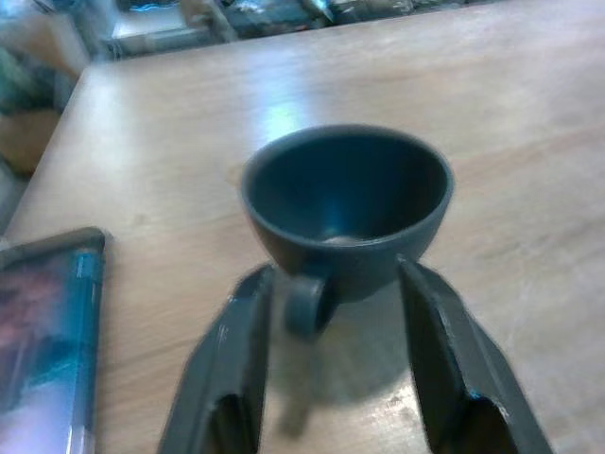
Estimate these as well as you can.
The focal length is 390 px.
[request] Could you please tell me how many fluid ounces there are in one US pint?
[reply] There are 16 US fluid ounces in one US pint.
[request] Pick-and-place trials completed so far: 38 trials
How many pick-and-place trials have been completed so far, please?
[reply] 38 trials
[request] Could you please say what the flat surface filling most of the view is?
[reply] A wooden tabletop
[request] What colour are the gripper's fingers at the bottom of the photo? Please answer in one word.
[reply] Black
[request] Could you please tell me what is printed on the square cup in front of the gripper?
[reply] The cup in front of the gripper is actually round rather than square, and no print can be seen on it.
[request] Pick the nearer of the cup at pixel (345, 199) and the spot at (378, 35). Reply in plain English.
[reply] the cup at pixel (345, 199)
